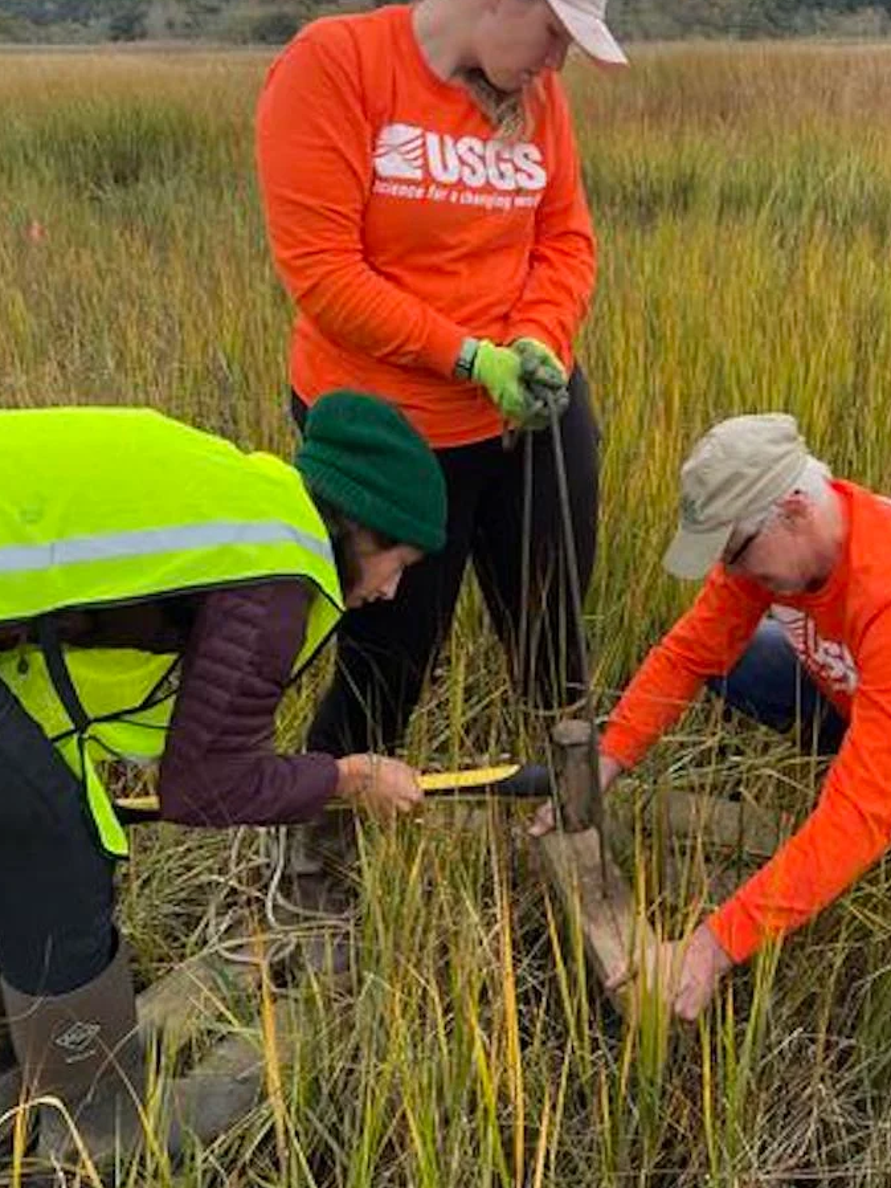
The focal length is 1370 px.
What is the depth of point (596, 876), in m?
1.725
